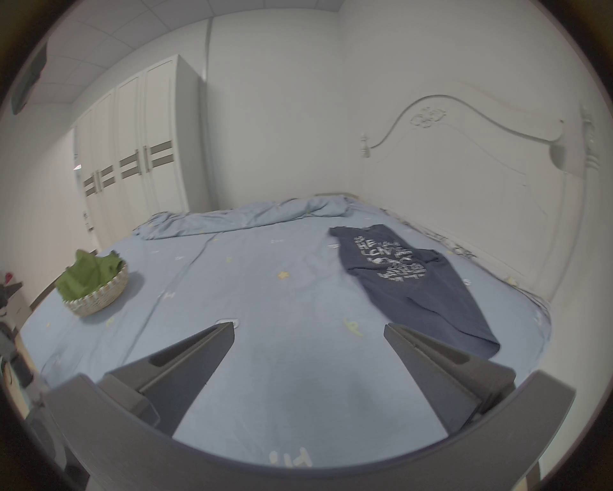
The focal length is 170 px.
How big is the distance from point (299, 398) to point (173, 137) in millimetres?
1735

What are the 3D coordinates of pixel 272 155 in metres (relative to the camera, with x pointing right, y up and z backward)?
(-0.355, 0.964, -1.618)

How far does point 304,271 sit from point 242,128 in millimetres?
1764

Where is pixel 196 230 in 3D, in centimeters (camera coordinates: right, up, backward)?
(-60.4, 8.4, -80.9)

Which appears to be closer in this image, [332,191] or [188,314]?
[188,314]

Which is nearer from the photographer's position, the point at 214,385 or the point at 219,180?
the point at 214,385

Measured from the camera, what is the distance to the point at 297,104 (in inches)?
55.17

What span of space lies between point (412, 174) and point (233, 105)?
5.948 ft

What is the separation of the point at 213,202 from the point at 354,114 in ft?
5.82

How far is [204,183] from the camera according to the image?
1544mm

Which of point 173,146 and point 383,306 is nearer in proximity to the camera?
point 383,306

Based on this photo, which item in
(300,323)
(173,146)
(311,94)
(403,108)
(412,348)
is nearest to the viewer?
(412,348)

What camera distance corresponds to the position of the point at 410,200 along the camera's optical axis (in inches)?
30.88

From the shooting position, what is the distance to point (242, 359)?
0.704 feet

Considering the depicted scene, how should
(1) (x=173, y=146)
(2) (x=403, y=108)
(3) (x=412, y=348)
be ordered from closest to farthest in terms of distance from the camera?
(3) (x=412, y=348)
(2) (x=403, y=108)
(1) (x=173, y=146)

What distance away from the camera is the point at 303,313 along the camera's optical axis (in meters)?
0.31

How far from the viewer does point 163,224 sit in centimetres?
86.9

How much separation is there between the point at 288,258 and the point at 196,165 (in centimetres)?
156.7

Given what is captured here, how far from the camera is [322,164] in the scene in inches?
67.66

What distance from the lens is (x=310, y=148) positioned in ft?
5.35

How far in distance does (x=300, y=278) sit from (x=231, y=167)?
1.71m

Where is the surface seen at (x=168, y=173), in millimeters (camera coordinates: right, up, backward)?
(-1178, 623, -1091)

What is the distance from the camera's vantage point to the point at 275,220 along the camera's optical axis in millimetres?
885
